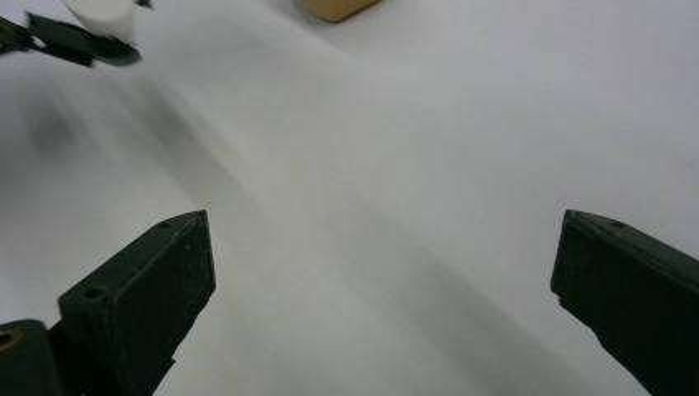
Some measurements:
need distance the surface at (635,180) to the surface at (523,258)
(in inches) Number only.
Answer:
2.5
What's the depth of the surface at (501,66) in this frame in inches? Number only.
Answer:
8.0
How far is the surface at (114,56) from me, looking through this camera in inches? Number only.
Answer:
6.4
